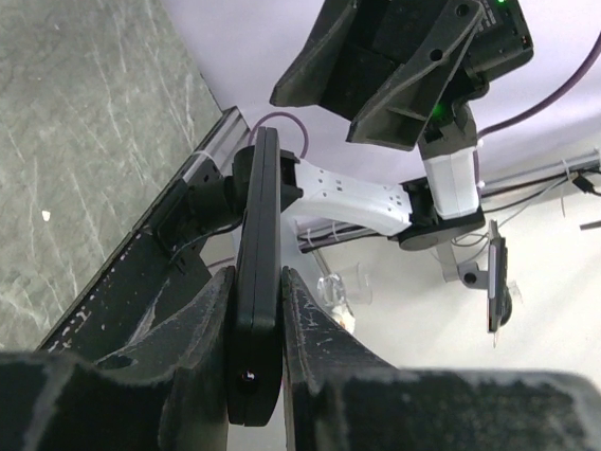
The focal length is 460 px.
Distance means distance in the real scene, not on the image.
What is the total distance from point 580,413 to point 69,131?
501 mm

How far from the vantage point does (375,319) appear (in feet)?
4.364

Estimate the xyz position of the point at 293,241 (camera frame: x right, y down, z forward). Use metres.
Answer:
(-0.015, 0.032, 0.903)

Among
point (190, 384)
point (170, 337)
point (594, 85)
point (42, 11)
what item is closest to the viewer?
point (190, 384)

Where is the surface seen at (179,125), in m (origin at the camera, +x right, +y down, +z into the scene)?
(-0.173, -0.143, 0.643)

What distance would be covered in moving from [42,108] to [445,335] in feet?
3.950

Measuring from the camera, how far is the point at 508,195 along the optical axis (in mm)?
849

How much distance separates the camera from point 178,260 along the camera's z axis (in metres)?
0.546

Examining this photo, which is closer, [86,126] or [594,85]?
[86,126]

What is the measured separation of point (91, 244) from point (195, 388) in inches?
16.51

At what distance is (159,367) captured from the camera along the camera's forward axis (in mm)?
69

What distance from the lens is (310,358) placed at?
0.253 ft

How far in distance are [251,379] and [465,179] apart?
494 mm

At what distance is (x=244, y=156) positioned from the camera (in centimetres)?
55.0

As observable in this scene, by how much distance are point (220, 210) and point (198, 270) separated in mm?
84

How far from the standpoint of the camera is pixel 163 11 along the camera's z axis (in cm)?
68.9

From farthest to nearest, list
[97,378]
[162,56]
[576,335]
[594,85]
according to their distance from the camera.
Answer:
[576,335] > [594,85] > [162,56] > [97,378]

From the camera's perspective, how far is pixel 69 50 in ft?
1.572

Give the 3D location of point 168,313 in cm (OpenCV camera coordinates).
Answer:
(-14.8, 9.9, 50.7)

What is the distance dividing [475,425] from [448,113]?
421 millimetres

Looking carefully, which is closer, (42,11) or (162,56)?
(42,11)

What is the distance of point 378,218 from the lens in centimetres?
62.0
